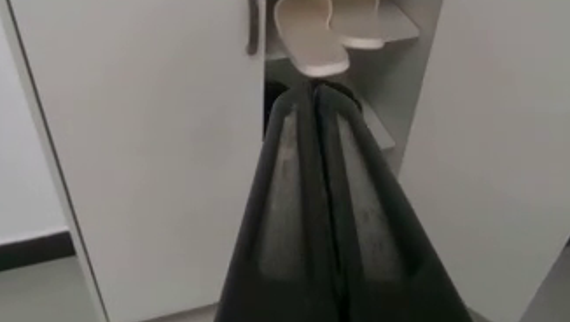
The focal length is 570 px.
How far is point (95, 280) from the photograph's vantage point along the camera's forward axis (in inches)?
30.03

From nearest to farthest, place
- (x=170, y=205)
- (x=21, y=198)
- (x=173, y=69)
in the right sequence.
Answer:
(x=173, y=69) < (x=170, y=205) < (x=21, y=198)

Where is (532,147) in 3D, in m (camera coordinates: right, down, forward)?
(0.290, -0.016, 0.682)

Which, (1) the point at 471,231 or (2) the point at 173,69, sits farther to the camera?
(1) the point at 471,231

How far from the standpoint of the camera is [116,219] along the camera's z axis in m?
0.69

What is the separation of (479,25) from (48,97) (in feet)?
1.52

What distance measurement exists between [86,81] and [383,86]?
0.48 m

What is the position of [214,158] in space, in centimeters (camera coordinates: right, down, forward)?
(-8.5, -0.4, 68.0)

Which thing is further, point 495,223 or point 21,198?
point 21,198

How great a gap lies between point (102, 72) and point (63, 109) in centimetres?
5.5

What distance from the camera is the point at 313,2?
70.8 cm

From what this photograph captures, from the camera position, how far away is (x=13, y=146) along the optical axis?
898mm

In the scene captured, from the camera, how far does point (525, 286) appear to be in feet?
2.65

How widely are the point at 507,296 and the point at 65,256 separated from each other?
786 millimetres

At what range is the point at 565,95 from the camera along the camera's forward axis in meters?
0.62

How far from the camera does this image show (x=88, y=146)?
0.60 meters

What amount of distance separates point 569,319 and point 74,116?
0.99 metres

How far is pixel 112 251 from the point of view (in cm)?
73.2

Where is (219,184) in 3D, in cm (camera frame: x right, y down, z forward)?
(-8.3, 2.8, 71.7)

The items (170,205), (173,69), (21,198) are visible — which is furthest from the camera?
(21,198)

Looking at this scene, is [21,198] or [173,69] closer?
[173,69]

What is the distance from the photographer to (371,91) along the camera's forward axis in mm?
921

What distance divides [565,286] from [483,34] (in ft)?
2.39
